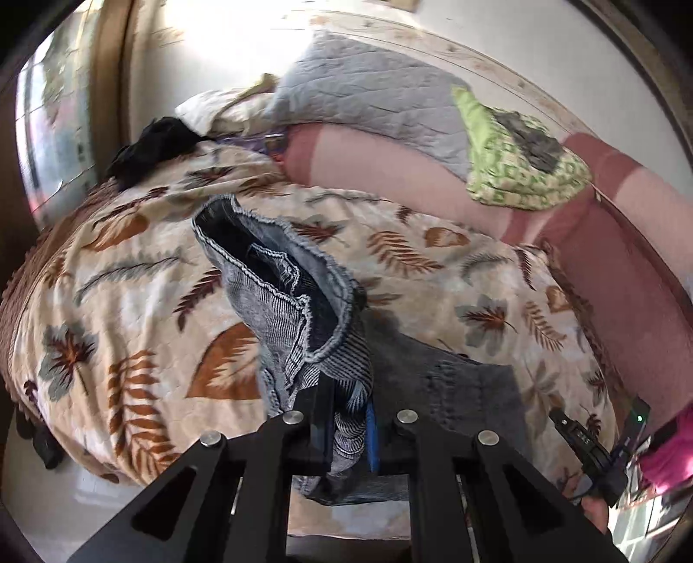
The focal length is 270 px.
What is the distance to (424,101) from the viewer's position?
556mm

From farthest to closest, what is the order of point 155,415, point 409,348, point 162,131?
point 162,131, point 409,348, point 155,415

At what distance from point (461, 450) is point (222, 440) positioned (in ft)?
0.227

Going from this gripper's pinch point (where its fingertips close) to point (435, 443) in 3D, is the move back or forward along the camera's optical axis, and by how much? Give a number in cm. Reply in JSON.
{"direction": "back", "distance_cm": 6.6}

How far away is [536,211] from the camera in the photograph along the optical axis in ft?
2.311

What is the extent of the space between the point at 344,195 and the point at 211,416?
0.606 meters

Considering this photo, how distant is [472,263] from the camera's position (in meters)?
0.577

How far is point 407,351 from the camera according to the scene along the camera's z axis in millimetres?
350

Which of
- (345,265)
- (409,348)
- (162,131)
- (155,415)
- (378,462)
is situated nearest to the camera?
(378,462)

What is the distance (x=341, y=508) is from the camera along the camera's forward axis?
21.1 cm

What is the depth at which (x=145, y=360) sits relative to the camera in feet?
0.804

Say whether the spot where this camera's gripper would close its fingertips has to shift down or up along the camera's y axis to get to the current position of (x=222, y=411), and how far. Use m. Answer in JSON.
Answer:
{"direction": "down", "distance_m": 0.082}

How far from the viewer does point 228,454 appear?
62 millimetres

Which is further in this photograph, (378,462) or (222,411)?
(222,411)

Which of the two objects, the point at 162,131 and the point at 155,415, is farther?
the point at 162,131

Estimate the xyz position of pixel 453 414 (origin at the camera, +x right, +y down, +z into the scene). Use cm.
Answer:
(13.4, 14.4, 28.7)

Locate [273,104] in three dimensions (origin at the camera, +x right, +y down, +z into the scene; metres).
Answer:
(-0.194, -0.525, 0.562)

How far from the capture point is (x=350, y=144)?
0.641 meters

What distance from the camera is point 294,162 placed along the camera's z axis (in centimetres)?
67.3

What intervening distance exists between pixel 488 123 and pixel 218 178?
734 mm

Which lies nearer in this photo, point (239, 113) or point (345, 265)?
point (345, 265)

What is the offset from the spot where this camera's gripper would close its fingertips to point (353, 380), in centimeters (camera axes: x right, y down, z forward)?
(0.3, -0.5, -3.8)

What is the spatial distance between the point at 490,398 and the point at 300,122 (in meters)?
0.783

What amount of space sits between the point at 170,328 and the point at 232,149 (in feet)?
1.911

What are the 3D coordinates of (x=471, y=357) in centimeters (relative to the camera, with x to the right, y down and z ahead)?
(20.2, 9.4, 38.5)

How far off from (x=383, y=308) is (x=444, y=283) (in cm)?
16.0

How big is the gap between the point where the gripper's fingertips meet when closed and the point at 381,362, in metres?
0.198
